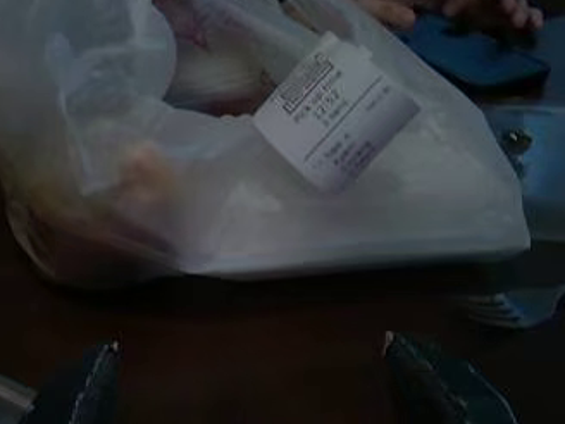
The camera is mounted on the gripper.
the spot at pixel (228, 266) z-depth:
33 cm
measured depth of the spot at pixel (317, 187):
32 cm
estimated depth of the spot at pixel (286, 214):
33 cm
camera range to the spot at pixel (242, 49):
41 cm
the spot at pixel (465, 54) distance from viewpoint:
59 cm
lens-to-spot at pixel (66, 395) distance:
9 cm
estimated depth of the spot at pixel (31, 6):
34 cm
